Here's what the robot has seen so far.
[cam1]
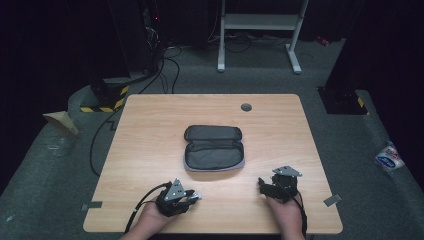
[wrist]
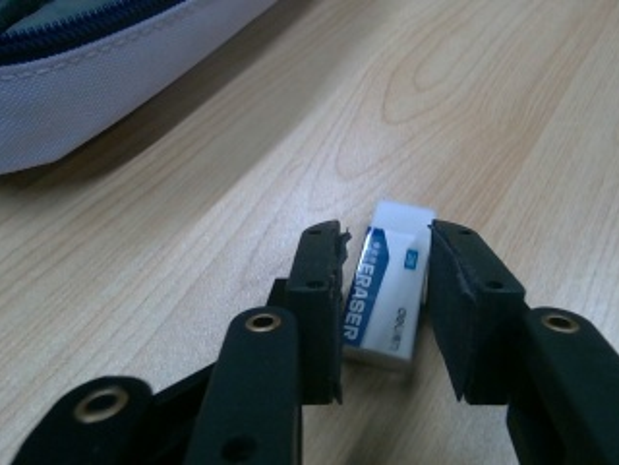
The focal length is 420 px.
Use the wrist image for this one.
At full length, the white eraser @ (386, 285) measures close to 4 centimeters.
